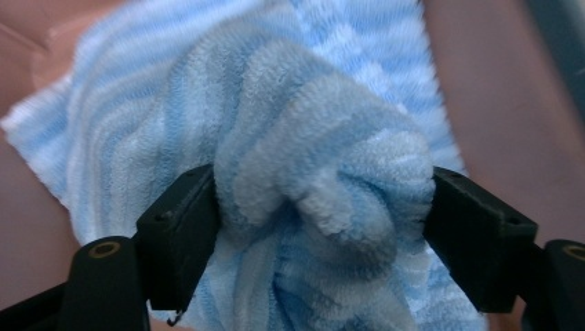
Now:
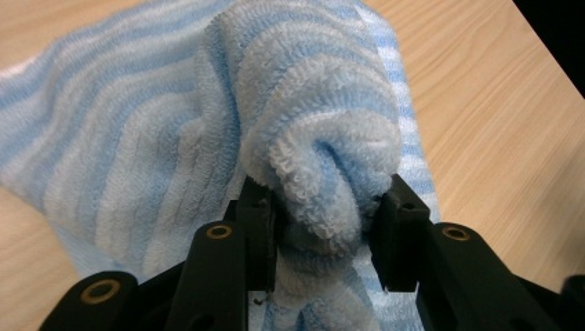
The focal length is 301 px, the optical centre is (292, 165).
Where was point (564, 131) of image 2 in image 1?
out of view
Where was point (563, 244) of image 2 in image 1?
out of view
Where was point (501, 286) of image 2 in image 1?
on the gripper
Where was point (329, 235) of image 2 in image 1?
moved
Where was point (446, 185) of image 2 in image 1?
out of view
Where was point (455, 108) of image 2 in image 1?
out of view
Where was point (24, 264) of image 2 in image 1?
out of view
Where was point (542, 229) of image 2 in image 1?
out of view
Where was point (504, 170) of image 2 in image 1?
out of view
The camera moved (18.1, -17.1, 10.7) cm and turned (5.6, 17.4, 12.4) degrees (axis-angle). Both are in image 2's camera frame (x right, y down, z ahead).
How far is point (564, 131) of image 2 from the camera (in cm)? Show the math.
Same point in image 1: out of view, so can't triangulate
Depth by eye ~ 25.8 cm
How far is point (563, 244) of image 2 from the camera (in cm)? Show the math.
Same point in image 1: out of view, so can't triangulate
Depth by eye ~ 22.7 cm
